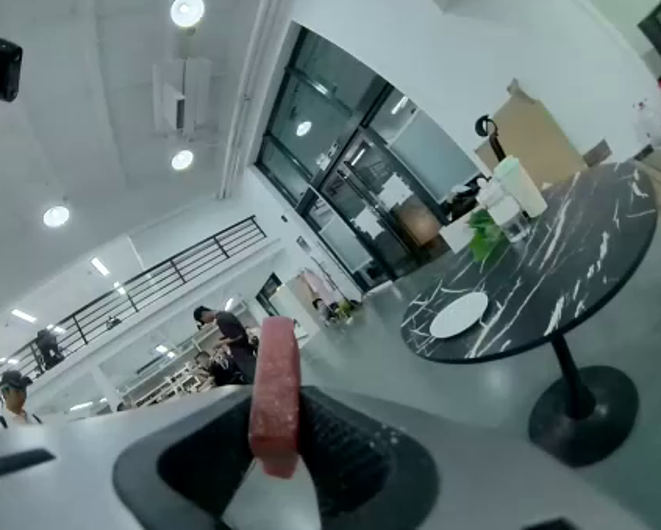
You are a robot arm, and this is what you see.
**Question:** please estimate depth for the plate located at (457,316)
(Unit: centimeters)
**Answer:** 56.7 cm from the camera.

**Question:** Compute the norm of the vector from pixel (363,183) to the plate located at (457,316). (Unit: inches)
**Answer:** Around 162.3 in, point to point.

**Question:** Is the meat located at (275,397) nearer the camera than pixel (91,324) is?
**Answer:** Yes.

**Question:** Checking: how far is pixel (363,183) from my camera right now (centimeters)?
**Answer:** The depth is 434.6 cm.

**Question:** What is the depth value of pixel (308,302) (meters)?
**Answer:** The camera is 5.435 m from pixel (308,302).

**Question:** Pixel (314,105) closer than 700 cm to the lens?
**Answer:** Yes.

